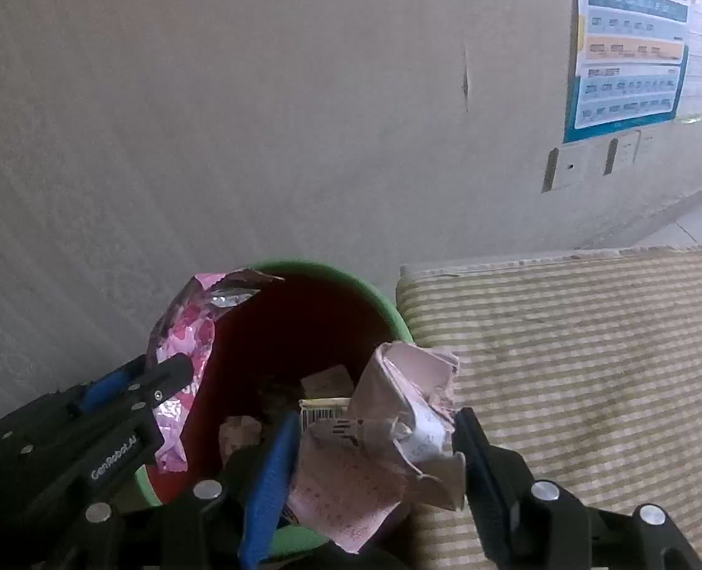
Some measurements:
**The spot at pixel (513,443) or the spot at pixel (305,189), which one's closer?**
spot at pixel (513,443)

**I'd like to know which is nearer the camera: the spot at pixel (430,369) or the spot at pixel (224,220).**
spot at pixel (430,369)

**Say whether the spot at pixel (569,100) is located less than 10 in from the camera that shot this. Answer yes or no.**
no

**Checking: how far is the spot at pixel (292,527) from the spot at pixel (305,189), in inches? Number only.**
14.6

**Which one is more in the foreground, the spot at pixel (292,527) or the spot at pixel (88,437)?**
spot at pixel (88,437)

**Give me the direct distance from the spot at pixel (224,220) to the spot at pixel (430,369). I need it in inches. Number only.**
14.9

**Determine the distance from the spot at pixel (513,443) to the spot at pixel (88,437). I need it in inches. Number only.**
9.6

